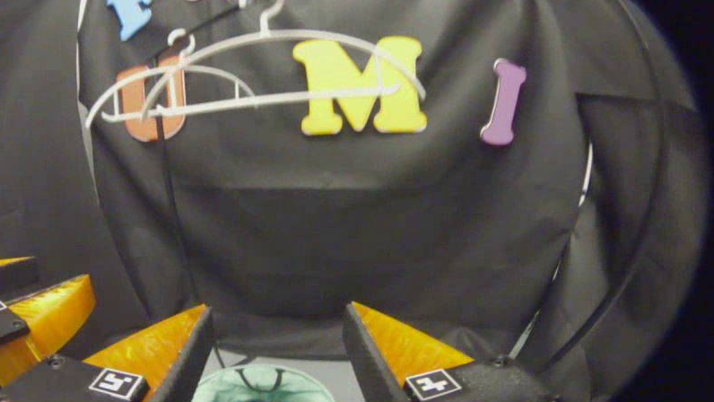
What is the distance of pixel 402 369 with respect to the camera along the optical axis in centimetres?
8.8

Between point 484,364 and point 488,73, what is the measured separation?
33.11 inches

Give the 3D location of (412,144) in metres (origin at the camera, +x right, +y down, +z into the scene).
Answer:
(0.153, -0.166, 0.750)

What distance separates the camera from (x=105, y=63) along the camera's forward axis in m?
0.56

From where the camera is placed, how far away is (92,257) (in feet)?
2.13

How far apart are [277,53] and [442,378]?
0.81 metres

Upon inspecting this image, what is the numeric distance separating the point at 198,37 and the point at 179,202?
579 millimetres

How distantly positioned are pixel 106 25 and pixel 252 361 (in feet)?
5.25

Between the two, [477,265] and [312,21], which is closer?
[312,21]

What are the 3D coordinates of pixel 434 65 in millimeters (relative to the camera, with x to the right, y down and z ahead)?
(236, -405, 690)

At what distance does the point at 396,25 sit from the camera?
0.65 m

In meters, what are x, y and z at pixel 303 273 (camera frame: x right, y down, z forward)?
(-0.162, 0.262, 0.879)

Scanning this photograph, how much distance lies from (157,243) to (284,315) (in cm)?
55.9

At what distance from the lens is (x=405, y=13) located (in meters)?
0.64

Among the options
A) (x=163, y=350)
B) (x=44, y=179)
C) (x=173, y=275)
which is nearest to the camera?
(x=163, y=350)

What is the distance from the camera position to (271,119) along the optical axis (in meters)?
0.71

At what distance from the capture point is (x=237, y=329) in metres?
0.99

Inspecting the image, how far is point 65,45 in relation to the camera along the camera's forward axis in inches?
16.88

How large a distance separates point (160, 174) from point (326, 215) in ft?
1.68

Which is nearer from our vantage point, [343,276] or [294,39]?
[294,39]

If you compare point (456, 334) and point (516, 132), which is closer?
point (516, 132)

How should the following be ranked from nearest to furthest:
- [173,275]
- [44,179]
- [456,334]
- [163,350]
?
[163,350] → [44,179] → [173,275] → [456,334]

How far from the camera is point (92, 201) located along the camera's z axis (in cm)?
63.3
